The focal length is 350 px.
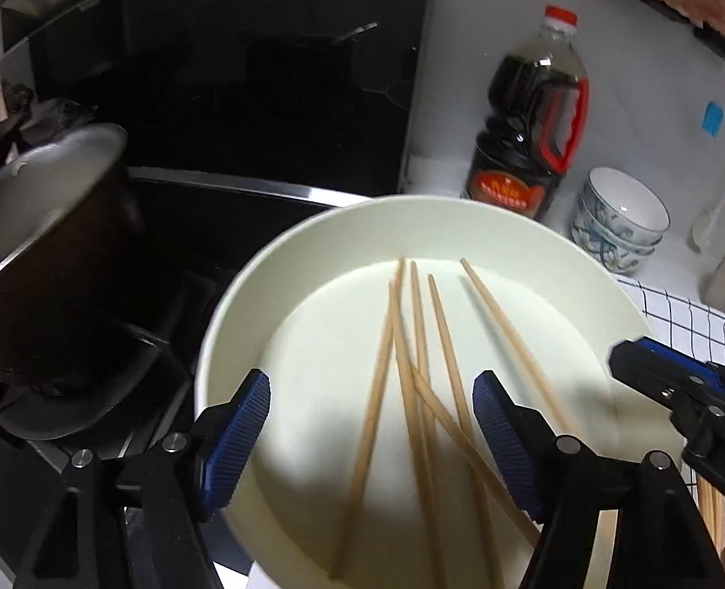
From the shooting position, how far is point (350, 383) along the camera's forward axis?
214 millimetres

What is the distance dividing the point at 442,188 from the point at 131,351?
1.225 feet

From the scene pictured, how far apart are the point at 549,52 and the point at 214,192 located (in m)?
0.400

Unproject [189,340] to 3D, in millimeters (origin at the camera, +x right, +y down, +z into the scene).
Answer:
(-130, 35, 235)

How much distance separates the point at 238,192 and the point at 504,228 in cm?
30.7

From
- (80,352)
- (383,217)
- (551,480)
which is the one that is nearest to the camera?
(551,480)

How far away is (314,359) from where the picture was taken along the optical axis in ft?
0.727

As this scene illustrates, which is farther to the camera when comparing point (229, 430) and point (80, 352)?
point (80, 352)

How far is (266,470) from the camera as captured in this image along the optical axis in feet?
0.556

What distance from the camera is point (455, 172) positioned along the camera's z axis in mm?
398

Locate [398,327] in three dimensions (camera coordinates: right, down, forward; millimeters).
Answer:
(25, 23, 238)

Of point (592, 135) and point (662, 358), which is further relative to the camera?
point (592, 135)

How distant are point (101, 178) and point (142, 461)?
0.484 ft

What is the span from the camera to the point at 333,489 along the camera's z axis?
6.59 inches

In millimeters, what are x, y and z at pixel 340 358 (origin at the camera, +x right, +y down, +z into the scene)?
(-15, 42, 224)

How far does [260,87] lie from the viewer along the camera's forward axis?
0.305 m

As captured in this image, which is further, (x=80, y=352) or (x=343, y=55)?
(x=343, y=55)

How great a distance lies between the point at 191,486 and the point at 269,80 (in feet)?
1.174

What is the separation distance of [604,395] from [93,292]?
352 millimetres

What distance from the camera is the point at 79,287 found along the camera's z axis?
0.138 meters

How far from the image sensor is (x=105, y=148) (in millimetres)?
185

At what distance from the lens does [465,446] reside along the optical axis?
18.8 cm

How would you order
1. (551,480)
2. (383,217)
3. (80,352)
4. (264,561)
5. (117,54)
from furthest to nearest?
(117,54), (383,217), (80,352), (264,561), (551,480)
